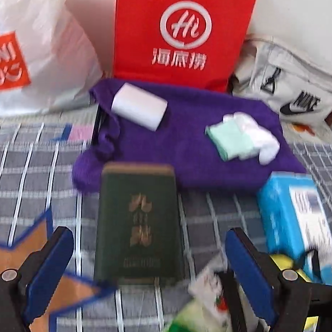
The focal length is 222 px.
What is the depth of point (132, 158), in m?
0.311
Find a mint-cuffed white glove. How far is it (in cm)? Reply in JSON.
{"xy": [243, 136], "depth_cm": 33.9}
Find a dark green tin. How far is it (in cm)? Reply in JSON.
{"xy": [139, 219], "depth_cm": 19.7}
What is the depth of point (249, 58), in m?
0.385
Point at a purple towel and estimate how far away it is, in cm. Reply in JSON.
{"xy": [189, 154], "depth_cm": 32.9}
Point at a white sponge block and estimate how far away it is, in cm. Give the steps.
Pixel: (139, 106)
Edges: (114, 95), (163, 117)
Apparent size = sqrt((163 - 114)**2 + (117 - 95)**2) = 54 px
Physical size ~ 8.3 cm
Depth = focal length * physical size / apparent size = 222 * 8.3 / 54 = 34.1 cm
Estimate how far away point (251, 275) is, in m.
0.078
